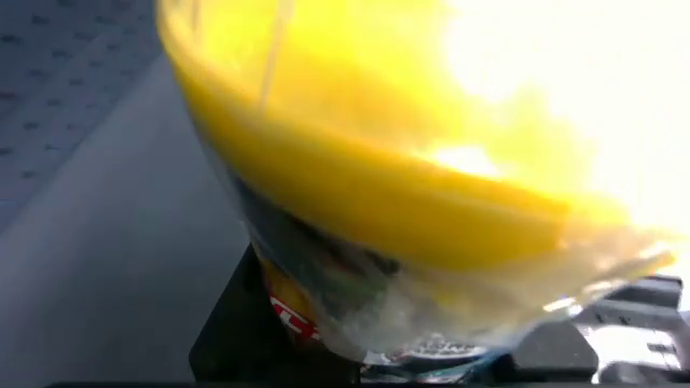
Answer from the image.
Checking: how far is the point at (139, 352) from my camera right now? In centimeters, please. 20.4 centimetres
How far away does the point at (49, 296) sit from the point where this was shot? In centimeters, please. 21.7 centimetres
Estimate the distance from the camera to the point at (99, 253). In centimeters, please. 23.6 centimetres
